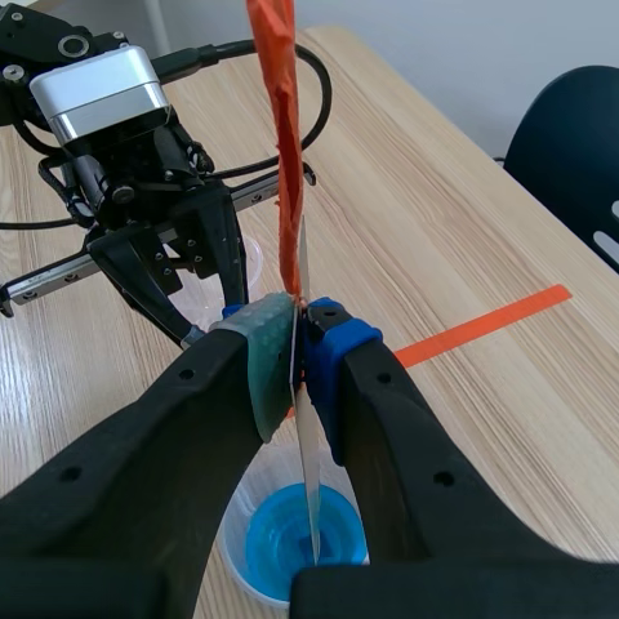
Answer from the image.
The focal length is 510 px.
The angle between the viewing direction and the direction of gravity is 38 degrees.
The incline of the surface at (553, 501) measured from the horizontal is 0 degrees.
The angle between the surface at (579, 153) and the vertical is 25 degrees.
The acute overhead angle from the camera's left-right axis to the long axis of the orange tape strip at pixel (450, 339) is 22 degrees.
